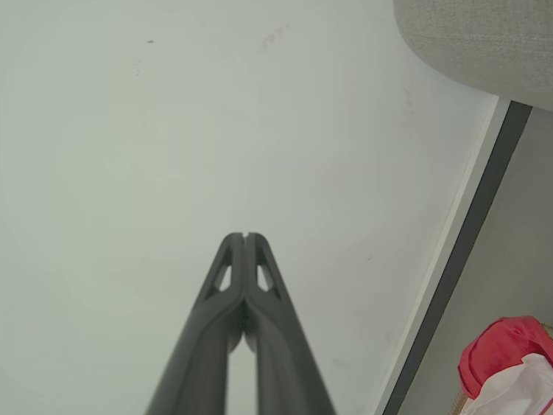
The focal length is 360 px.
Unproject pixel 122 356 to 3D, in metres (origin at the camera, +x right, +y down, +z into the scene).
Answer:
(-0.321, 0.310, 0.705)

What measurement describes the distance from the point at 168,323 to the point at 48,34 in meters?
0.53

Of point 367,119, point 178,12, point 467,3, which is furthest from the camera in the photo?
point 367,119

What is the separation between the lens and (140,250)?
61.2 cm

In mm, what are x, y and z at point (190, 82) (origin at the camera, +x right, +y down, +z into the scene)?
(-126, -180, 512)

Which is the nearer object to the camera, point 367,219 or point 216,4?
point 216,4

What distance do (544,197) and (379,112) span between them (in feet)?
0.95

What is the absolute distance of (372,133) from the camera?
1.899ft

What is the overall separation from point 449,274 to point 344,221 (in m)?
0.25

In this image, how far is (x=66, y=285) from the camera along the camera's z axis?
619mm

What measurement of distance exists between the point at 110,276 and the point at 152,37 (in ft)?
1.34

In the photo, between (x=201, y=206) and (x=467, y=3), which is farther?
(x=201, y=206)

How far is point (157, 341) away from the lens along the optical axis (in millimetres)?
699

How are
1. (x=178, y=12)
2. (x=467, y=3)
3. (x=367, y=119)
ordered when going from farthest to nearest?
(x=367, y=119), (x=178, y=12), (x=467, y=3)

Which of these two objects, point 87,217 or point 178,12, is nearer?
point 178,12

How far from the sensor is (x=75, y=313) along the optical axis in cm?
64.5

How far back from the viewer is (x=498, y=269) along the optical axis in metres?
0.65

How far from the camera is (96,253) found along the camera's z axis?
23.73 inches

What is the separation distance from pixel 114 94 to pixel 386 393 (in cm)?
84.2

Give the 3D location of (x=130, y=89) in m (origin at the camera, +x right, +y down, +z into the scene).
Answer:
(-0.211, -0.170, 0.505)

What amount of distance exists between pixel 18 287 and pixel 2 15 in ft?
1.47

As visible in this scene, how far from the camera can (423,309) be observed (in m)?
0.73

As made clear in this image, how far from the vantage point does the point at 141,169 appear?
1.816 ft
